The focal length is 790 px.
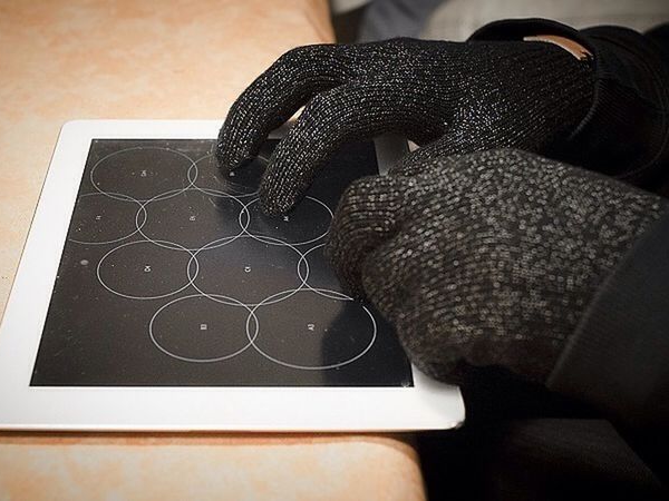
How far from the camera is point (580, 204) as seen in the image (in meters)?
0.50

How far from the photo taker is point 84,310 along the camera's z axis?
1.85 feet

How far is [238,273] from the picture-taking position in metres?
0.60

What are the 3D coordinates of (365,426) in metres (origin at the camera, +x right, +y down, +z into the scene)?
(0.02, 0.11, 0.50)

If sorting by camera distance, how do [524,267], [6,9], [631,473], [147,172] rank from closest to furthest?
[524,267], [631,473], [147,172], [6,9]

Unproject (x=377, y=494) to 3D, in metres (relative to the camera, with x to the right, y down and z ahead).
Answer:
(0.03, 0.15, 0.48)

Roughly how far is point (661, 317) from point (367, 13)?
0.83 meters

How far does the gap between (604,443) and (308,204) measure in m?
0.31

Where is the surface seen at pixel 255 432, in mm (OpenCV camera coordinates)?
(-50, 116, 503)

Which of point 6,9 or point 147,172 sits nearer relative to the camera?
point 147,172

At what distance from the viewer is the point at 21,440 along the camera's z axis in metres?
0.50

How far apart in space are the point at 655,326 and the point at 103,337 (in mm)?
360

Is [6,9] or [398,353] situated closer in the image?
[398,353]

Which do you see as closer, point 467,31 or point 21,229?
point 21,229

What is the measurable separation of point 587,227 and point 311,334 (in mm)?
200

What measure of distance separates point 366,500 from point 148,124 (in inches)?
16.7

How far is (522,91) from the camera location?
679 millimetres

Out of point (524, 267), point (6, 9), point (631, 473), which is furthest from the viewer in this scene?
point (6, 9)

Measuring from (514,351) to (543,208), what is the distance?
93mm

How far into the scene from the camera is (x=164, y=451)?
1.64 feet

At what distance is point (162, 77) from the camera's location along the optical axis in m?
0.81

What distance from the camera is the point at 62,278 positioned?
589 millimetres

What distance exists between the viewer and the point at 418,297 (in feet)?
1.66
